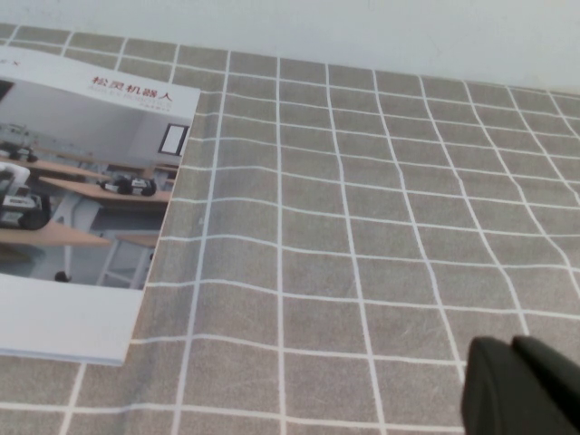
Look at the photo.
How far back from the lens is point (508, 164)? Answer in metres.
0.480 m
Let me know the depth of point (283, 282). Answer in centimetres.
33.4 cm
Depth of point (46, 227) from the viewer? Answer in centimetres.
33.0 cm
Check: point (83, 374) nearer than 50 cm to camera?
yes
